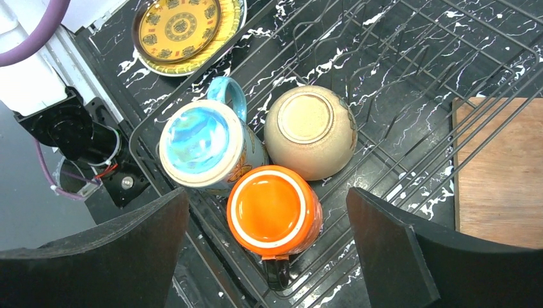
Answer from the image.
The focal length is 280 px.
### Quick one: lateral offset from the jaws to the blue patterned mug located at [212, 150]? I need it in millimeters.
About 50 mm left.

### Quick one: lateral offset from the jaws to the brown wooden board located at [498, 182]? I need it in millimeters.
About 251 mm right.

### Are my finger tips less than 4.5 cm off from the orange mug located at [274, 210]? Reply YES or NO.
NO

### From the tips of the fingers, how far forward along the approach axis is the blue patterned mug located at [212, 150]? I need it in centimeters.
8.3 cm along the approach axis.

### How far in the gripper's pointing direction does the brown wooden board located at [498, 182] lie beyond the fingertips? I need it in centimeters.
Roughly 8.7 cm ahead of the tips.

